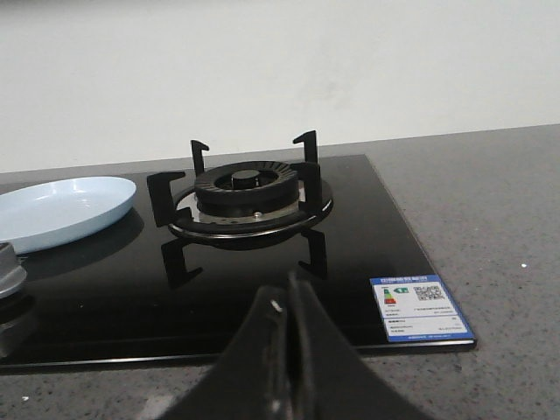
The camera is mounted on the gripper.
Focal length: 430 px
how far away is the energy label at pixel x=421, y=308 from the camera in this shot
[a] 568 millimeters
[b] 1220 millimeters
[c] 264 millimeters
[c]

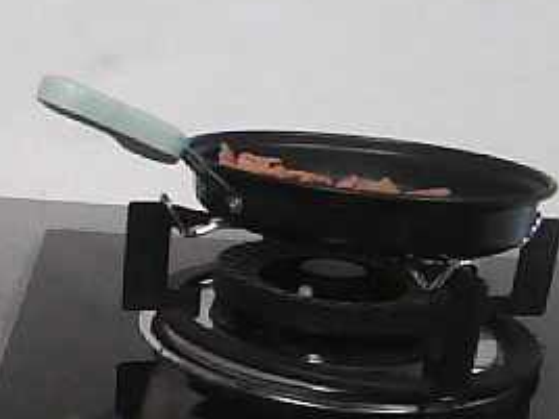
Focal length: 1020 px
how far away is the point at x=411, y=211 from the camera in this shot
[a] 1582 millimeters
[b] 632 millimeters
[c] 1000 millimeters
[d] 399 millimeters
[d]

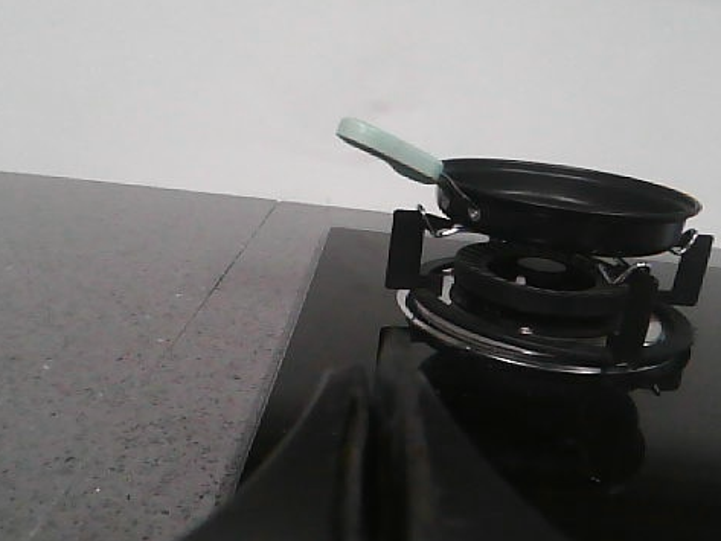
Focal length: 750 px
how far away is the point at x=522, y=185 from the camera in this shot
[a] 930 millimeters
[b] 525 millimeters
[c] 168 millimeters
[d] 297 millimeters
[b]

